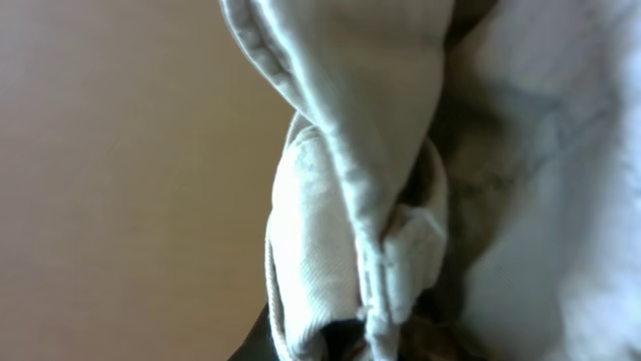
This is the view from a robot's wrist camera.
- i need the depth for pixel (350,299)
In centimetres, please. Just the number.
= 6.8
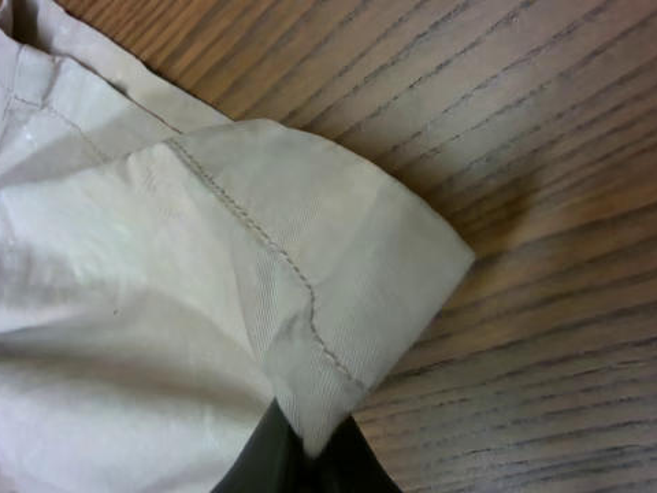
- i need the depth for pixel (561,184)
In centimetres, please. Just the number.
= 12.8
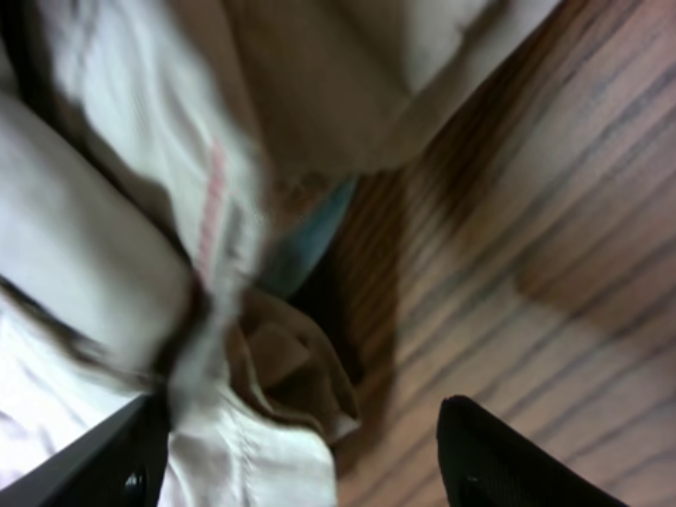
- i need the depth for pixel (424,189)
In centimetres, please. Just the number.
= 13.2
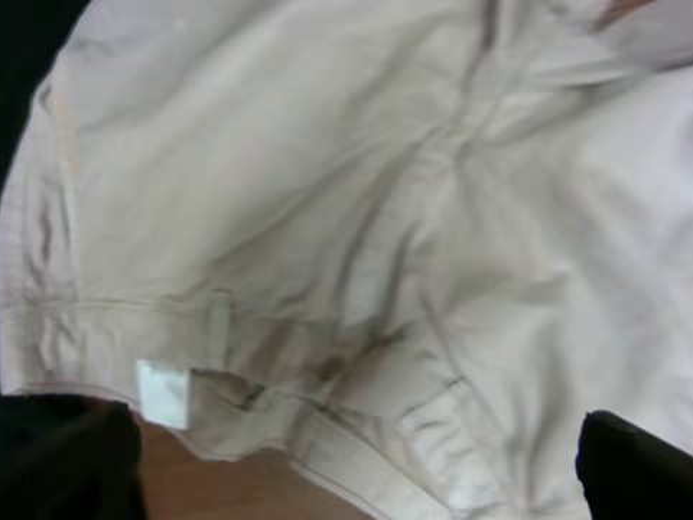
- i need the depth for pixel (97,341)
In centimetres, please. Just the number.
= 30.5
